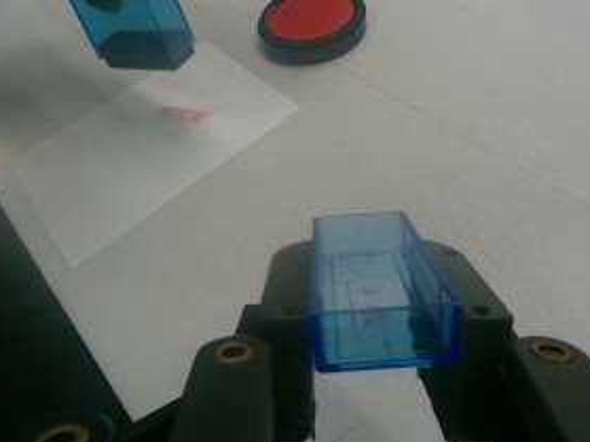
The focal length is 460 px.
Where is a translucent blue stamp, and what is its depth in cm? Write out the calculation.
Pixel: (377, 324)
Edge pixels: (312, 294), (454, 287)
Apparent size = sqrt((454 - 312)^2 + (294 - 287)^2) = 142 px
Real size: about 2.5 cm
Depth = focal length * real size / apparent size = 460 * 2.5 / 142 = 8.1 cm
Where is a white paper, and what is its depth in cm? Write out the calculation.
Pixel: (100, 174)
Edge pixels: (40, 216), (253, 75)
Apparent size = sqrt((253 - 40)^2 + (216 - 75)^2) = 255 px
Real size: about 14.7 cm
Depth = focal length * real size / apparent size = 460 * 14.7 / 255 = 26.5 cm
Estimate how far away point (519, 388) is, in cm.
6.7
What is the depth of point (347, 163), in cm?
23.3
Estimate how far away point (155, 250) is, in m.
0.22
